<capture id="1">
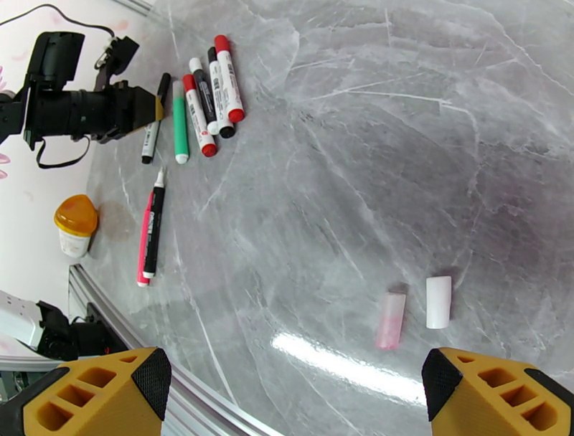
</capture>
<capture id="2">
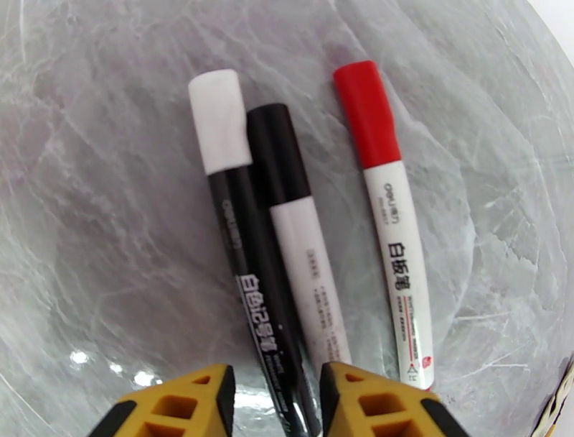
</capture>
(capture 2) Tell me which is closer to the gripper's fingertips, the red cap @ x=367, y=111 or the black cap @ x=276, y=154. the black cap
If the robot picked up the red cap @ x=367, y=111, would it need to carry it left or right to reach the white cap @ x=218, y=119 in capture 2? left
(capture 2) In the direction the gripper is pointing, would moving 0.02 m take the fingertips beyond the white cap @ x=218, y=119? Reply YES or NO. NO
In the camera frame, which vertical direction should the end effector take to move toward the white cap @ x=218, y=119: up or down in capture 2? up
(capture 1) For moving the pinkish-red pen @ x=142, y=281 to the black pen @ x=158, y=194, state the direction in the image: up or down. up
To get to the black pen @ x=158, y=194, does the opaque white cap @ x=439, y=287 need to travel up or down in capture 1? up
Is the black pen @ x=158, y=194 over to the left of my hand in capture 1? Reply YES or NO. YES
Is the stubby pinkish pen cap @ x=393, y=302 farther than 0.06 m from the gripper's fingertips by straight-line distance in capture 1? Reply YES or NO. YES
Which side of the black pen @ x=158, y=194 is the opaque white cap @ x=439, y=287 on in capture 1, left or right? right
